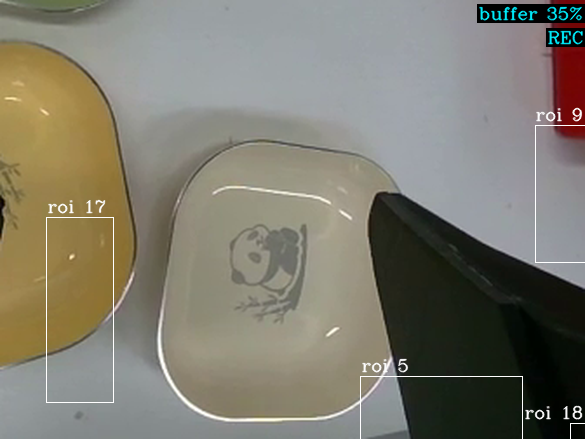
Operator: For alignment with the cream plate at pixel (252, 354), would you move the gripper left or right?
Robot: Right.
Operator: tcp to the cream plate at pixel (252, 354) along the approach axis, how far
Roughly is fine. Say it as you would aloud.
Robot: Six centimetres.
